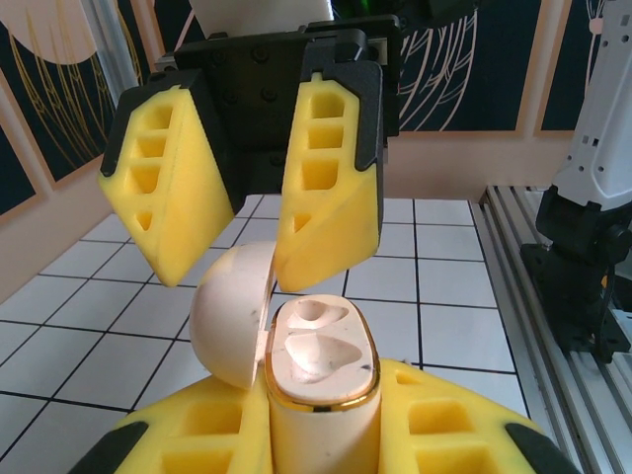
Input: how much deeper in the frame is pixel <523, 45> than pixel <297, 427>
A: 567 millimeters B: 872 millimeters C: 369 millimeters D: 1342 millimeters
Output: A
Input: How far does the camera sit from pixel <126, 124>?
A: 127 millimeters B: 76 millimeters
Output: A
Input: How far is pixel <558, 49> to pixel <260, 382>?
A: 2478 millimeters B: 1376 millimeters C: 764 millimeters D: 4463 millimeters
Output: C
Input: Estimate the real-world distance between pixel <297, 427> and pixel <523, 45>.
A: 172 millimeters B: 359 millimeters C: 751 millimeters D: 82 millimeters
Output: C
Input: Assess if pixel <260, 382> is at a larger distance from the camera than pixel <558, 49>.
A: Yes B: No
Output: B
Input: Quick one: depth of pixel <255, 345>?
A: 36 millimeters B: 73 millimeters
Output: B
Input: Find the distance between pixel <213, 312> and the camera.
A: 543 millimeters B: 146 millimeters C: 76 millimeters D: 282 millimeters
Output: C
